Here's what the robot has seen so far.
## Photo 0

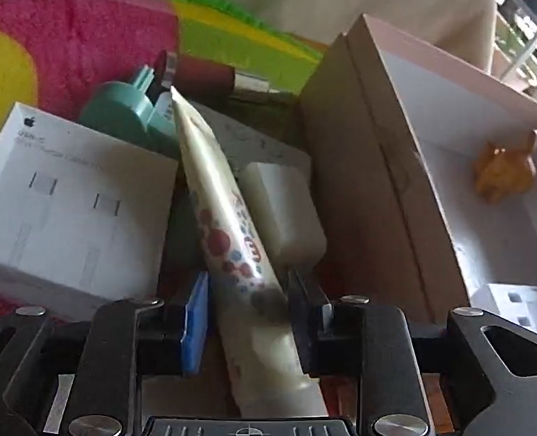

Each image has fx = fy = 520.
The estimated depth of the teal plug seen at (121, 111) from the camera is 19.4 cm.
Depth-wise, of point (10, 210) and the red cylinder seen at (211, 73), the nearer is point (10, 210).
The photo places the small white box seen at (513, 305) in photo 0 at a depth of 26.6 cm.
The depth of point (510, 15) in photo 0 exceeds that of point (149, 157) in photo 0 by 199.3 cm.
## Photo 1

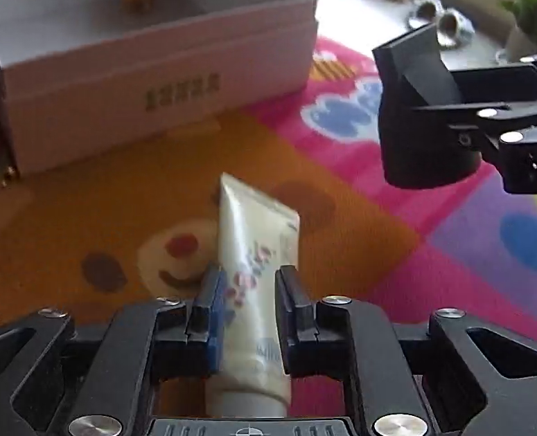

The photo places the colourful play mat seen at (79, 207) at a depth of 24.7 cm.
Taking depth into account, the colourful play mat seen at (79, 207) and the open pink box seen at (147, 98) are 7.0 cm apart.
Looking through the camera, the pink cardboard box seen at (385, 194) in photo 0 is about 21.0 cm away.
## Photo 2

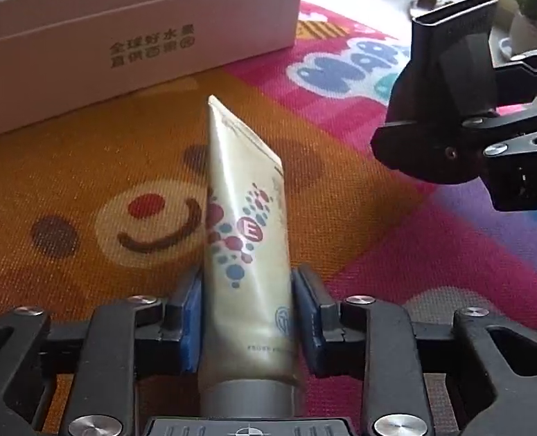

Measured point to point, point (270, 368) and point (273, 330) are 1.0 cm apart.
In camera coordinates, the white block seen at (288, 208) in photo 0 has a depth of 19.7 cm.
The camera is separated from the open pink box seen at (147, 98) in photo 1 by 27.0 cm.
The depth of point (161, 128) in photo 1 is 29.1 cm.
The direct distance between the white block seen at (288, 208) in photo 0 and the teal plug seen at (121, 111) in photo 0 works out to 7.5 cm.
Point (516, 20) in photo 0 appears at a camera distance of 210.7 cm.
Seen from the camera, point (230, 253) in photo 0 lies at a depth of 14.8 cm.
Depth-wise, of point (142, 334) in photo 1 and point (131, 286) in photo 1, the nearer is point (142, 334) in photo 1.
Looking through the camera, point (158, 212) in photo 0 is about 17.8 cm away.
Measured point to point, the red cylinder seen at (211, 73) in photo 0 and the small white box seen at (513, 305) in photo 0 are 20.7 cm apart.
